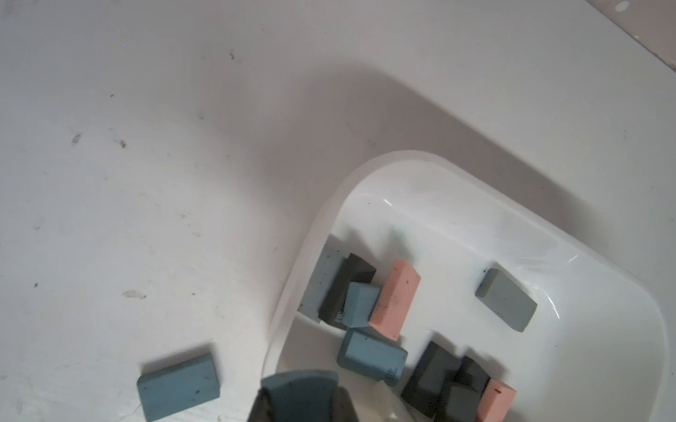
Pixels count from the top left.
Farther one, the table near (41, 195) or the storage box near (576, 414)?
The storage box
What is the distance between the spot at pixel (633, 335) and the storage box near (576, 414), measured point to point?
Approx. 6.5 cm
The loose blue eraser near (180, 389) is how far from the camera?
Approx. 17.4 cm
